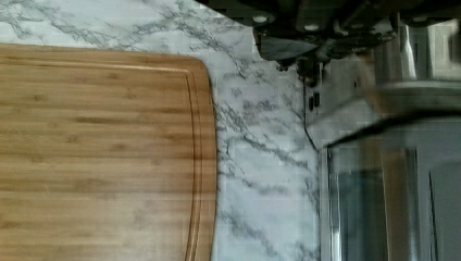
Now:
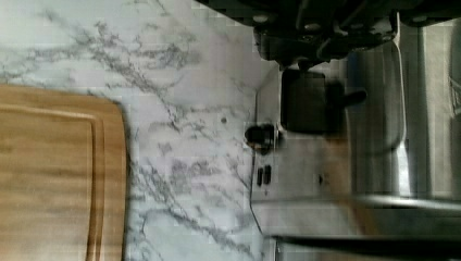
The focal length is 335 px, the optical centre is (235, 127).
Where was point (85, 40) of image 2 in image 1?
[170, 15]
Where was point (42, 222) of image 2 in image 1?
[162, 143]
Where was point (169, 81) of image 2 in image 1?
[233, 40]
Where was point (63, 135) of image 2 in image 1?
[168, 85]
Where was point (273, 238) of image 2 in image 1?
[324, 148]
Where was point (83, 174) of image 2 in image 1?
[184, 111]
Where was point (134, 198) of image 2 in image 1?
[219, 129]
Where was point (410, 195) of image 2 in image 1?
[416, 77]
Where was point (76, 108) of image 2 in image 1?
[174, 65]
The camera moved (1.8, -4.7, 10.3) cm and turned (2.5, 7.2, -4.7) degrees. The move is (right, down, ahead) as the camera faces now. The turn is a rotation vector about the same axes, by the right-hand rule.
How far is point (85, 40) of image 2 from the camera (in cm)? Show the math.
Same point in image 1: (170, 15)
Lens distortion: small
With the camera's turn undone = (170, 15) rotated by (-2.5, -7.2, 4.7) degrees = (135, 21)
Shift in x = 135 - 85 = 50 px
Pixels from centre = 135 - 235 = -100 px
Depth = (focal length · move right - pixels from centre · move ahead) / shift = (335 · 1.8 - (-100) · 10.3) / 50 = (603 - (-1030)) / 50 = 1633 / 50 = 32.7 cm
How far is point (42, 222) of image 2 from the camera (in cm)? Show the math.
Same point in image 1: (162, 143)
Lens distortion: small
With the camera's turn undone = (162, 143) rotated by (-2.5, -7.2, 4.7) degrees = (114, 150)
Shift in x = 114 - 42 = 72 px
Pixels from centre = 114 - 235 = -121 px
Depth = (focal length · move right - pixels from centre · move ahead) / shift = (335 · 1.8 - (-121) · 10.3) / 72 = (603 - (-1246.3)) / 72 = 1849.3 / 72 = 25.7 cm
